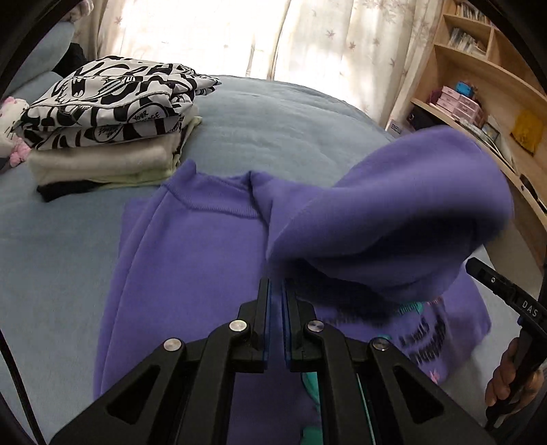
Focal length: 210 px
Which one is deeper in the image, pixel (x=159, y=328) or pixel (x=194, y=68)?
pixel (x=194, y=68)

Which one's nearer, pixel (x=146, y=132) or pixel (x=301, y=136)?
pixel (x=146, y=132)

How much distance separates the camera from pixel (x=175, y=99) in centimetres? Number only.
19.9

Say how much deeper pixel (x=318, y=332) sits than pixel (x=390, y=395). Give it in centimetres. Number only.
3.3

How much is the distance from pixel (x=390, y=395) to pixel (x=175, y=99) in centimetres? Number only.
30.3

